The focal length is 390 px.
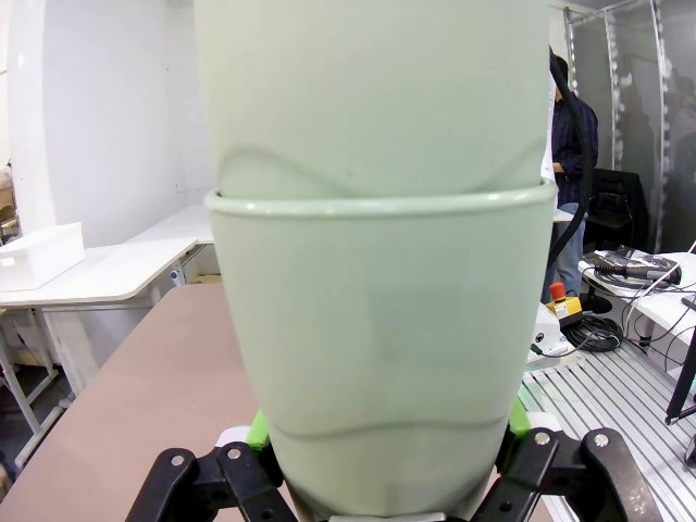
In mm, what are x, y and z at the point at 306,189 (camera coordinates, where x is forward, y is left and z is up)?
(64, 7, 13)

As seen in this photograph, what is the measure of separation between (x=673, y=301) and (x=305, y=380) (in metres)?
1.029

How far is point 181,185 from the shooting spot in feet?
10.345

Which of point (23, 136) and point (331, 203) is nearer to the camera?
point (331, 203)

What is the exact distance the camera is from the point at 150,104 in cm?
249.0

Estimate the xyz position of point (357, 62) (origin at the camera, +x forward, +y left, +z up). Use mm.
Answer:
(55, -1, 32)

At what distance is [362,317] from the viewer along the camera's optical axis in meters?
0.069

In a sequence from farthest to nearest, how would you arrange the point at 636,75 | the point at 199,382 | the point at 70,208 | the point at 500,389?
the point at 636,75 > the point at 70,208 > the point at 199,382 > the point at 500,389

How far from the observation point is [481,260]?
0.065m

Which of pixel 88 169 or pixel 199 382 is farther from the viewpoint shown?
pixel 88 169

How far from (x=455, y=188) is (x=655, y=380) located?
88.2cm

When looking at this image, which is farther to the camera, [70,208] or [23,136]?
[70,208]

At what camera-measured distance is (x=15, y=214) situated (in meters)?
1.879

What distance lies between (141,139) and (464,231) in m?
2.900

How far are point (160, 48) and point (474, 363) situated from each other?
3.382 m

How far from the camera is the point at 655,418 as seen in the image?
1.729 ft

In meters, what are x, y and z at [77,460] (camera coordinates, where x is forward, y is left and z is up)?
(0.366, 0.338, -0.239)

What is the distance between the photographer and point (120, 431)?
429mm

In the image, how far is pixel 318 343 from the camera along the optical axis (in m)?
0.072

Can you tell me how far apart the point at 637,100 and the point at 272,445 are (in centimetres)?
358.5

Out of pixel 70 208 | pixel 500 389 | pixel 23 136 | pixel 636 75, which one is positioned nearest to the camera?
pixel 500 389

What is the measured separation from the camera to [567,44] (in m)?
3.088

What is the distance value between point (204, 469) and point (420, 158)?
0.093m
